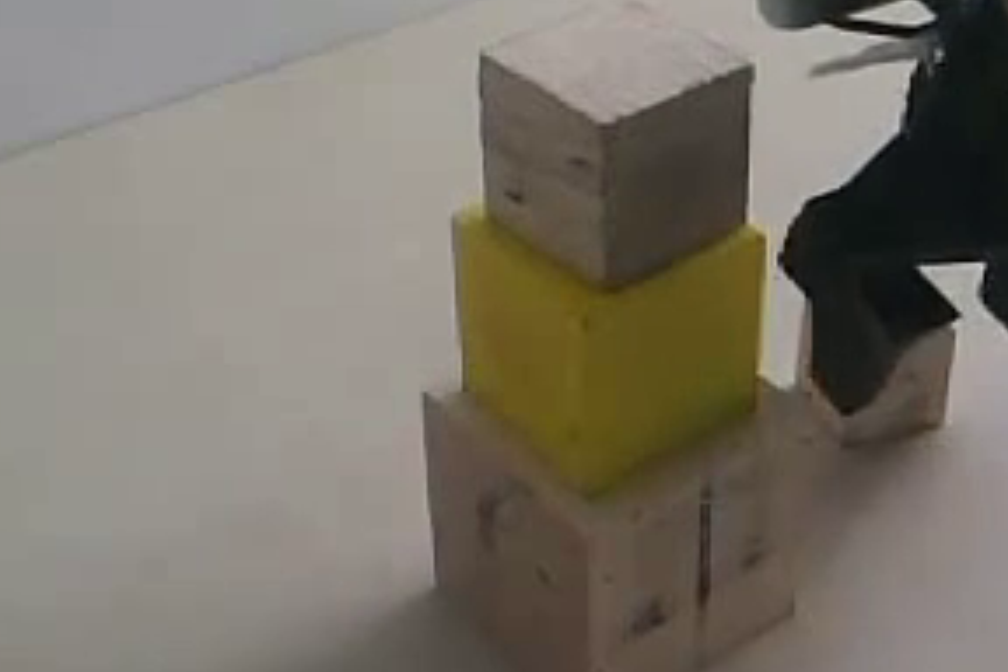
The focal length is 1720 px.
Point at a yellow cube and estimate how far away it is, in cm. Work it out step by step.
Location: (610, 379)
Edge pixels: (464, 346), (757, 368)
Span in pixels = sqrt((757 - 464)^2 + (368 - 346)^2) = 294 px
Actual span ≈ 8.0 cm
Depth = focal length * actual span / span in pixels = 1720 * 8.0 / 294 = 46.8 cm
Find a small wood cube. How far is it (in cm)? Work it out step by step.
Location: (610, 110)
Edge pixels: (616, 8), (616, 285)
Span in pixels = 285 - 8 = 277 px
Actual span ≈ 7.1 cm
Depth = focal length * actual span / span in pixels = 1720 * 7.1 / 277 = 44.1 cm
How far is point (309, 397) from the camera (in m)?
0.611
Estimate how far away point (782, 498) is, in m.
0.487
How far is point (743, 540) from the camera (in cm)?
48.5
